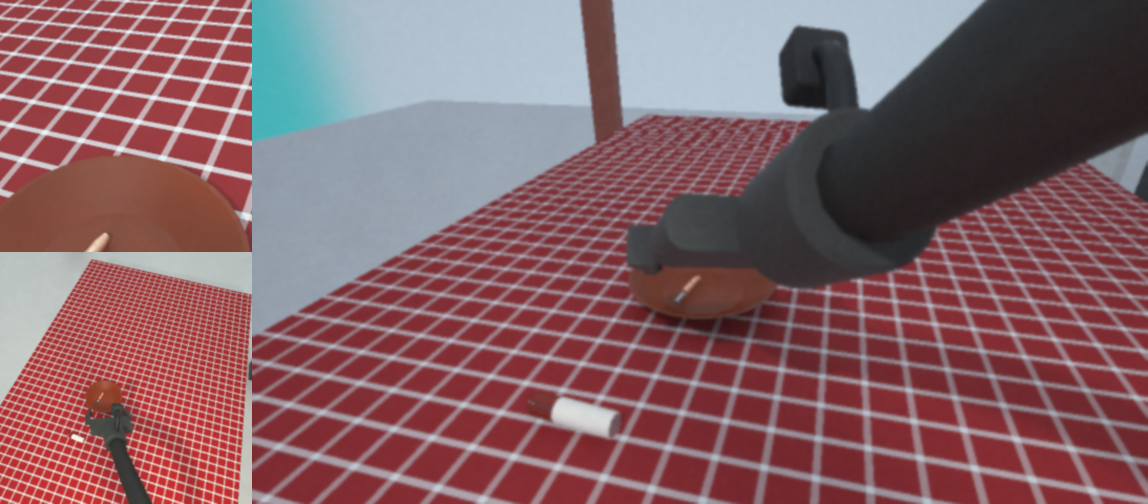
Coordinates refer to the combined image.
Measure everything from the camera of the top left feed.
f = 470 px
Could you check if pixel x=190, y=108 is closer to the camera than 50cm?
Yes.
Pixel x=123, y=80 and pixel x=109, y=30: how much farther off is the second one?
My estimate is 7.4cm.
Distance from pixel x=190, y=108 to pixel x=109, y=30?
roughly 15.7cm
What's the distance to pixel x=94, y=186 from the camera position?
About 29.7cm from the camera.
I'd like the distance from the camera to pixel x=202, y=205.
Pixel x=202, y=205 sits about 27.1cm away.
Find the distance between pixel x=123, y=80 and pixel x=94, y=186.
Estimated: 14.0cm.
